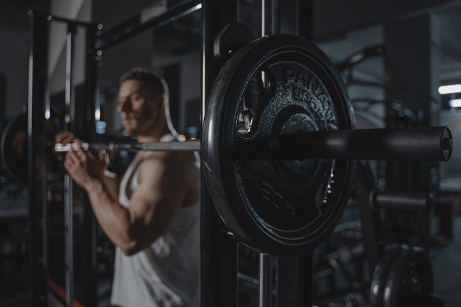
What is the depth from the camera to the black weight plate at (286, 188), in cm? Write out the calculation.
Edges: (277, 34), (277, 255)
Physical size across the line of sight ≈ 34.9 cm
Apparent size = 255 - 34 = 221 px
Focal length ≈ 380 px
Depth = focal length · physical size / apparent size = 380 · 34.9 / 221 = 60.0 cm
